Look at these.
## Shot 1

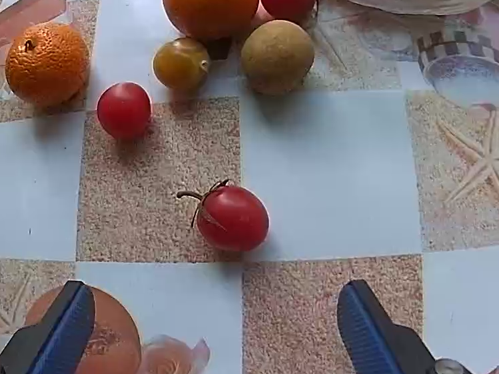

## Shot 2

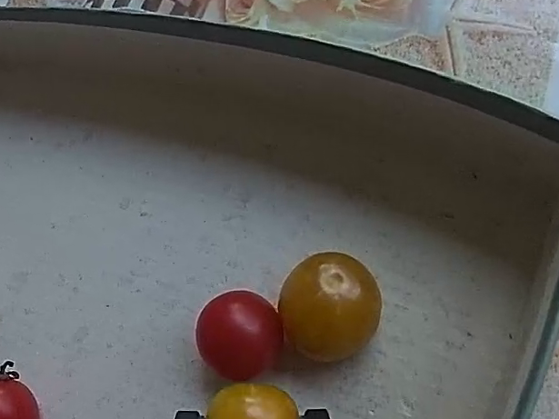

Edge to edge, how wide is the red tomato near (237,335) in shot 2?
It measures about 2.0 cm.
